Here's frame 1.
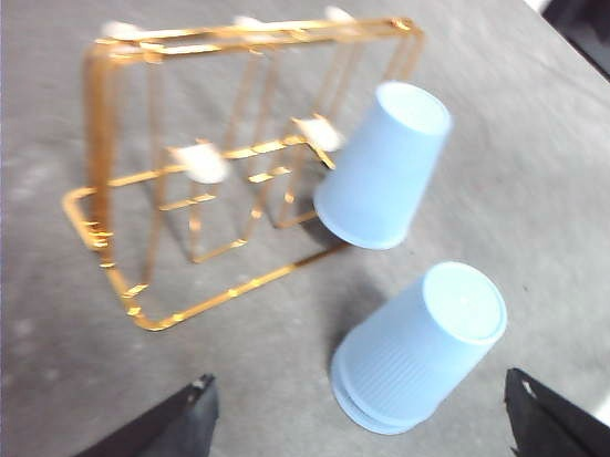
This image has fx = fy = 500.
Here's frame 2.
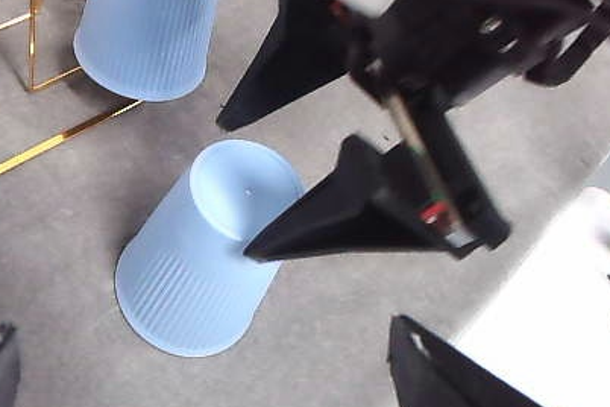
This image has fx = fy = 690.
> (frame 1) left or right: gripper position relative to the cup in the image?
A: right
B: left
B
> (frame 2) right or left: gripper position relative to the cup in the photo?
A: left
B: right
B
